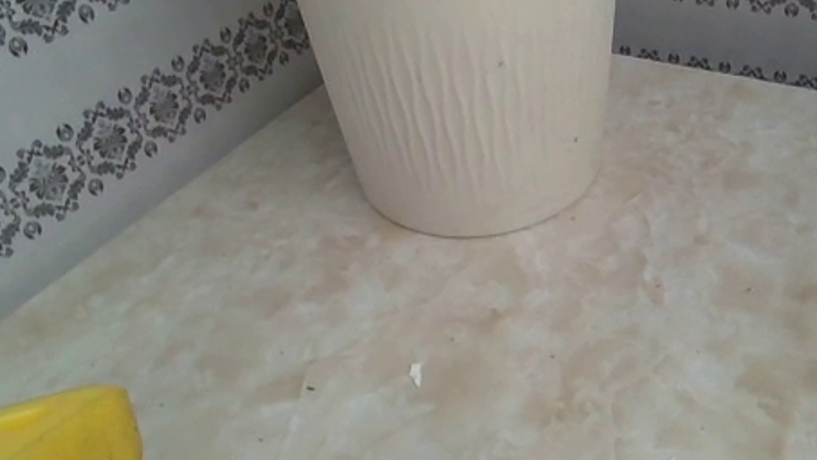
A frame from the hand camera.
How far from the tips of my gripper is the bin at (460,38)? Give it in mm. Roughly is fine. Just the number.
371
